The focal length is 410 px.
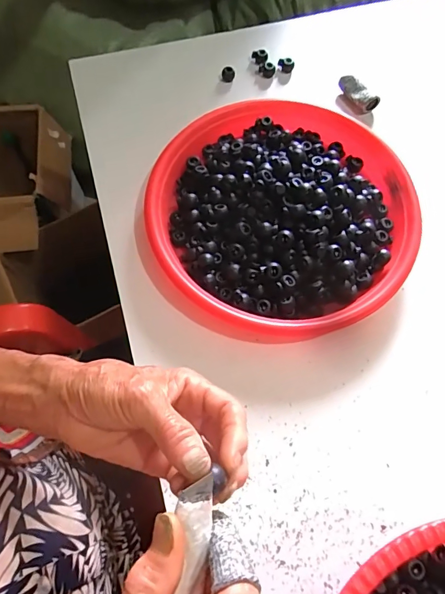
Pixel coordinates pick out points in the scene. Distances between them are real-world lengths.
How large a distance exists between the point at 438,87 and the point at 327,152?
1.036 ft

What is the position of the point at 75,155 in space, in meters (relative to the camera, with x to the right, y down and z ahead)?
(-0.314, -0.304, 0.878)

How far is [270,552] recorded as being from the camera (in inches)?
12.16

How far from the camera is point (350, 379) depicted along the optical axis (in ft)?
1.169

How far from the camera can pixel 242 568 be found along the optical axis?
0.190m

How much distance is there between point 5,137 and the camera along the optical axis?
2.707 feet

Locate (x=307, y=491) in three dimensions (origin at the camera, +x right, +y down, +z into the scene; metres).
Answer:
(0.068, 0.154, 0.325)

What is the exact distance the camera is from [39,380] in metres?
0.267

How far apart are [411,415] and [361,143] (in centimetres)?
27.2

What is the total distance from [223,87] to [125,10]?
1.350 ft

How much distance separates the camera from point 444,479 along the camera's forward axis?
0.330 meters

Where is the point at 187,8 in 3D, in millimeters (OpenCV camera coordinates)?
(-64, -522, 741)

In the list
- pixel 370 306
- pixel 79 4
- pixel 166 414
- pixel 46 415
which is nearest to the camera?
pixel 166 414

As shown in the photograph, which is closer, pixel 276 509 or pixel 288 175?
pixel 276 509

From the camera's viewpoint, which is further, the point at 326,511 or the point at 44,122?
the point at 44,122

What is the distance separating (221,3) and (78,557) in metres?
0.881

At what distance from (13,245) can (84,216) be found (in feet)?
0.425

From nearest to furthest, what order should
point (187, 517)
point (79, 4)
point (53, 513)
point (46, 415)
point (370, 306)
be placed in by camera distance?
point (187, 517) → point (46, 415) → point (53, 513) → point (370, 306) → point (79, 4)

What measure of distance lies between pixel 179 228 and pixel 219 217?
0.130ft

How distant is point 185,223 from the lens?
0.392m

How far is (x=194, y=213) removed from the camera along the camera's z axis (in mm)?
392

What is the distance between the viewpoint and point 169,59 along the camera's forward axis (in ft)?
1.636

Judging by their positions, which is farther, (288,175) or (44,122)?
(44,122)
